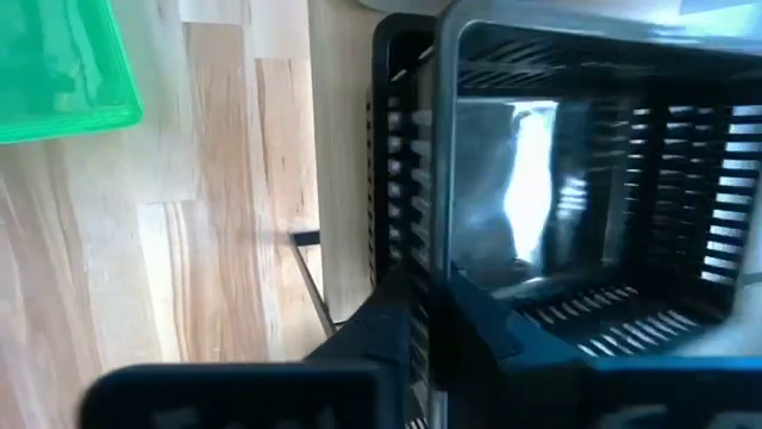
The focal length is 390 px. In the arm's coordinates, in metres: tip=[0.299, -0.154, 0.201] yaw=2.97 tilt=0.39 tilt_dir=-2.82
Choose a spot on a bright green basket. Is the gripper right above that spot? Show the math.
Bright green basket: pixel (67, 82)
Where the gripper would land: (362, 235)
Offset right in the image ≈ -0.147 m
Offset up in the image ≈ 0.076 m
Image right, in the arm's axes = (cos(yaw), sin(yaw)) = (cos(2.97), sin(2.97)) = (-0.985, 0.171)
Image up, in the arm's axes = (-sin(yaw), cos(yaw)) = (-0.171, -0.985)
Move = offset right × image right + offset up × image up = -0.147 × (-0.985, 0.171) + 0.076 × (-0.171, -0.985) = (0.132, -0.100) m
Goal = tip + move = (0.299, -0.154) + (0.132, -0.100) = (0.431, -0.254) m
Distance to move = √(0.132² + (-0.100)²) = 0.166 m
Lined up (within 0.02 m)? 0.166 ≥ 0.02, so no
